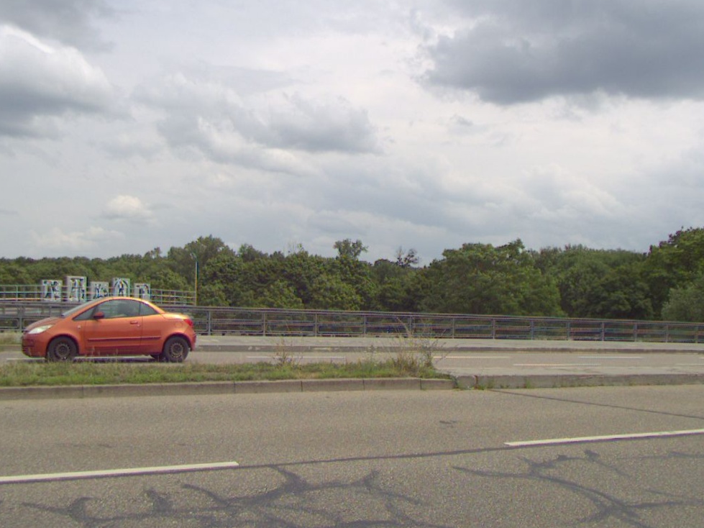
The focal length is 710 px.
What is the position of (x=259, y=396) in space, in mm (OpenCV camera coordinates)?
(-1211, 1656, 9070)

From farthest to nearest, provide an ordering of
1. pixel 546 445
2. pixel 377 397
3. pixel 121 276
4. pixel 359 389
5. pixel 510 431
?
pixel 121 276 > pixel 359 389 > pixel 377 397 > pixel 510 431 > pixel 546 445

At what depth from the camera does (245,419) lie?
759cm

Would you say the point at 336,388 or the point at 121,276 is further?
the point at 121,276

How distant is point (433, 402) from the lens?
30.3 ft

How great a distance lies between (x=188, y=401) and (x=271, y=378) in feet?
4.87

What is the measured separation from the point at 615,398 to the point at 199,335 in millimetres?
9148

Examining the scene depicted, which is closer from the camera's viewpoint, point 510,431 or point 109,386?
point 510,431

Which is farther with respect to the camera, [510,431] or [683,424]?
[683,424]

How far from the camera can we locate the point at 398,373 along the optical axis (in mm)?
10864

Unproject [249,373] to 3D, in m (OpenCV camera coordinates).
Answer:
(-1.46, 1.48, 9.78)

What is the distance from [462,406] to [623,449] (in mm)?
2316

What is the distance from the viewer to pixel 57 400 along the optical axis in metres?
8.01

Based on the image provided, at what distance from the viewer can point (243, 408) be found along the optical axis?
8.14 m

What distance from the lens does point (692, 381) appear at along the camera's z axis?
1336 centimetres

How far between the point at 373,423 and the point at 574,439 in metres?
2.08

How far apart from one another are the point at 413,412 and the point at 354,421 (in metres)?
1.00

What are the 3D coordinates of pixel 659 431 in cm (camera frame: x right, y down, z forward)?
(339, 180, 817)

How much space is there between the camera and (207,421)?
7464 mm

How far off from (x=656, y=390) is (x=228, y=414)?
747 cm

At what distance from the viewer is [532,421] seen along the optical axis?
8.45m

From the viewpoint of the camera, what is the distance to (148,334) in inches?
605

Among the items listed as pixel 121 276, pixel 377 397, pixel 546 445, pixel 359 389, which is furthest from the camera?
pixel 121 276
